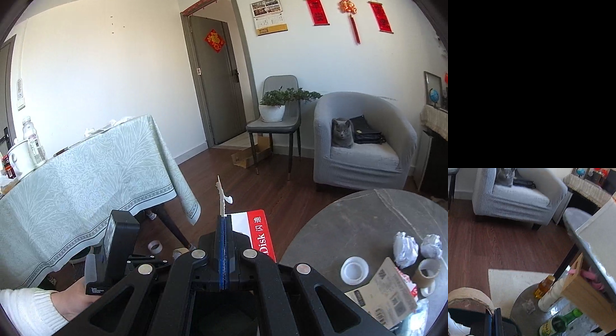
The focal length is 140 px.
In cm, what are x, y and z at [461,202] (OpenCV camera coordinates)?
(-72.6, -58.8, 132.2)

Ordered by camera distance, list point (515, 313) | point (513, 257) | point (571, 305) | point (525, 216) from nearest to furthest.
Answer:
point (571, 305) → point (515, 313) → point (513, 257) → point (525, 216)

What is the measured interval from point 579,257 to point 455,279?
1.928 ft

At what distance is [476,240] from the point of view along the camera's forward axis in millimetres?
911

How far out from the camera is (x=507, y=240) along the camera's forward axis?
1.05 meters

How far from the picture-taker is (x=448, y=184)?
47.92 inches

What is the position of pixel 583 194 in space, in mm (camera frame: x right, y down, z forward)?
(613, -653, 1407)

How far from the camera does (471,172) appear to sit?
1228mm

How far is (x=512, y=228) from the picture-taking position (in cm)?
122.3

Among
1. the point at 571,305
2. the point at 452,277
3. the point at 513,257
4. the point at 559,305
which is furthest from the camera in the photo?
the point at 513,257

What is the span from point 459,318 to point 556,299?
33.5cm

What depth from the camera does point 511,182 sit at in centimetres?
94.1

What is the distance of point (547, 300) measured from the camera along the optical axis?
1.666ft

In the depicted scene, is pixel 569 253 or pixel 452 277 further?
pixel 452 277

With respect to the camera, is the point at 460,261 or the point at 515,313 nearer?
the point at 515,313

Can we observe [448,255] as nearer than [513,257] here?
Yes

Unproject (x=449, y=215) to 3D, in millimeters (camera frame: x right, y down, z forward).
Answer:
(-700, -361, 1047)

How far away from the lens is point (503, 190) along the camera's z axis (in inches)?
36.25

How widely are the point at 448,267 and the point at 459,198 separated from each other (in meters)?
1.08

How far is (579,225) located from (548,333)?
342mm

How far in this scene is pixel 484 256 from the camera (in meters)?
0.83

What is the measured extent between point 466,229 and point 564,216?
88.7 centimetres

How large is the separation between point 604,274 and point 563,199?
163.9 cm
